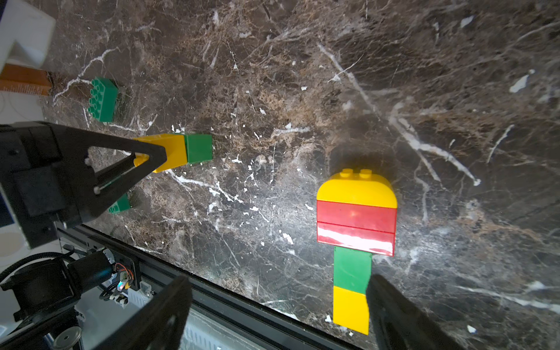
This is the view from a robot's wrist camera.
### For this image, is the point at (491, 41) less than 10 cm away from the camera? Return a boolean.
False

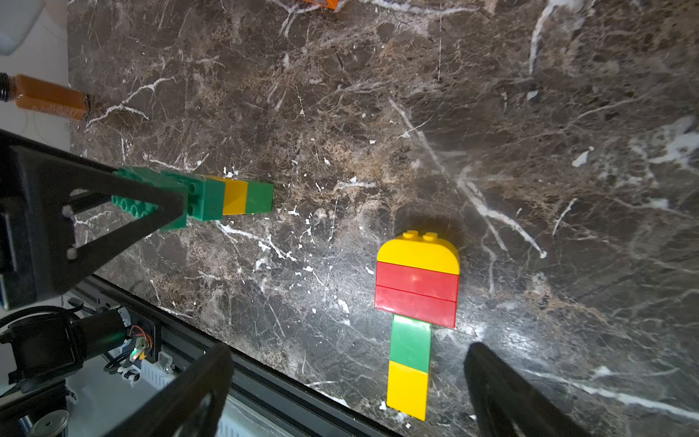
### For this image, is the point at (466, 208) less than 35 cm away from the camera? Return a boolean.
True

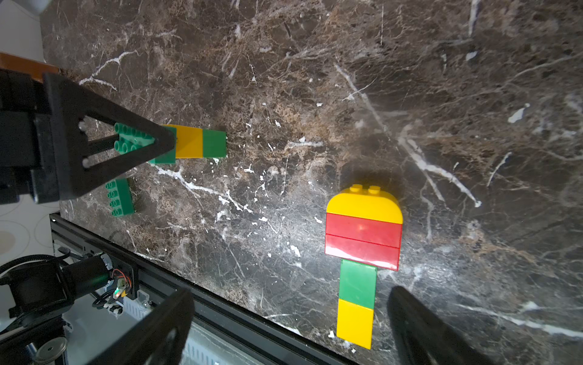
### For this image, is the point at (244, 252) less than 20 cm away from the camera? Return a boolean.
False

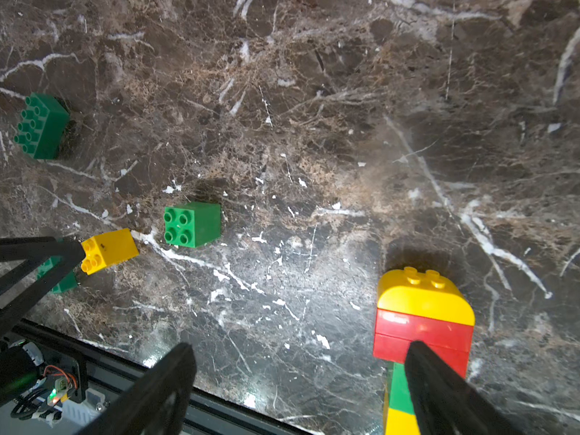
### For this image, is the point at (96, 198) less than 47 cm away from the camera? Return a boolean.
True

